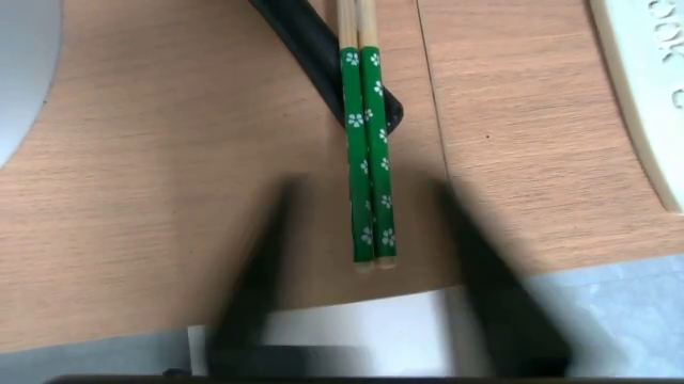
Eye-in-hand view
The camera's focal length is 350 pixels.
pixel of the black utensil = 320,53
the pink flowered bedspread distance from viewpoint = not in frame
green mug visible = no
